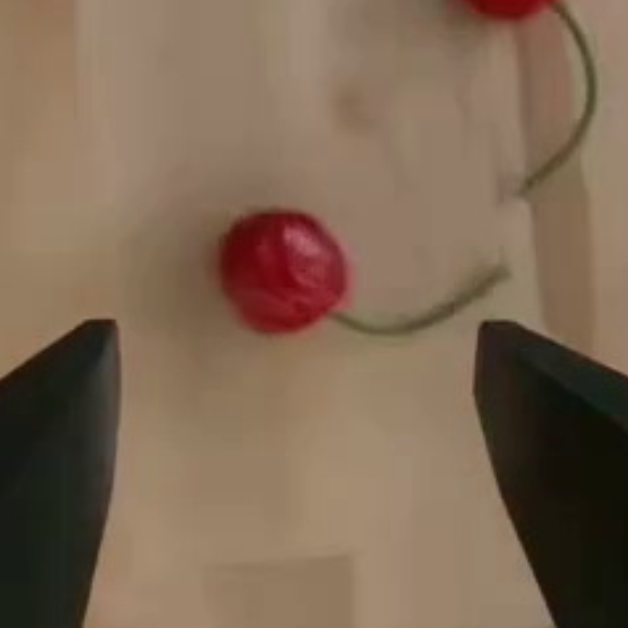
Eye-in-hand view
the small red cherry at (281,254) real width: 2.3 centimetres
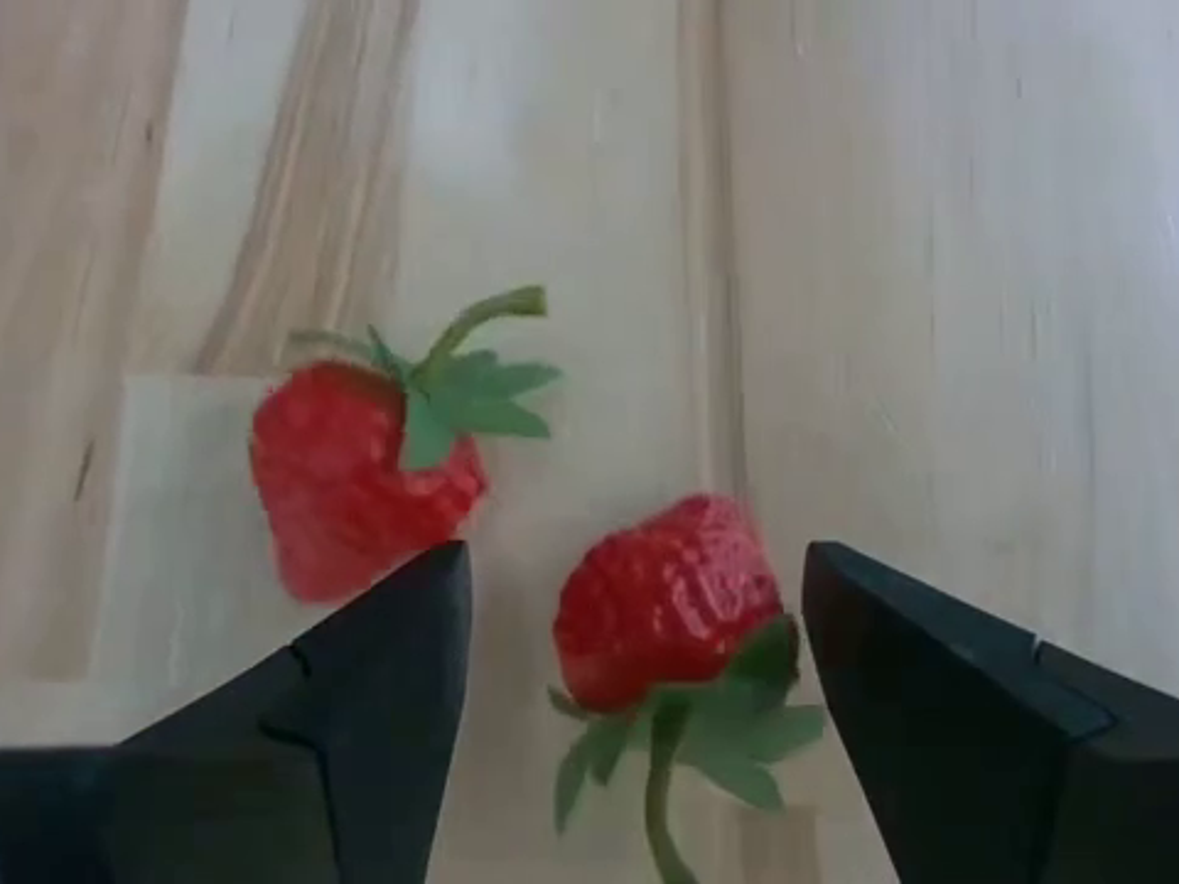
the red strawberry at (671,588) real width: 2.2 centimetres
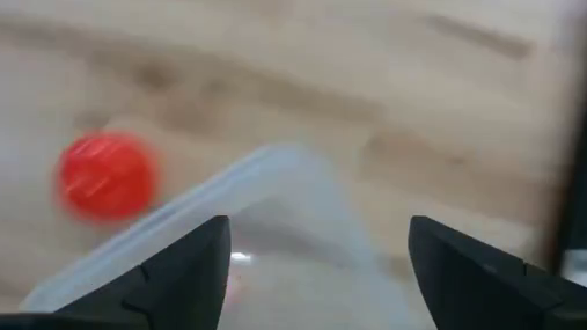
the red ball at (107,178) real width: 6.2 centimetres
